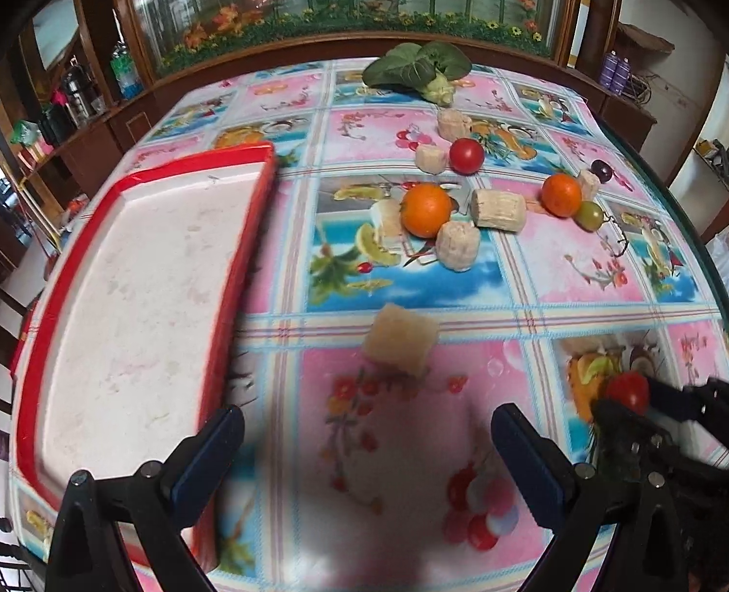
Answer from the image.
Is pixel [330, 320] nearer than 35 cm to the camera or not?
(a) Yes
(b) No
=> a
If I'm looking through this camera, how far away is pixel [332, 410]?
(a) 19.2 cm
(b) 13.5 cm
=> b
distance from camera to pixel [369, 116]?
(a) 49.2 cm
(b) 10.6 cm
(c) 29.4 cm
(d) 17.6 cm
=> c
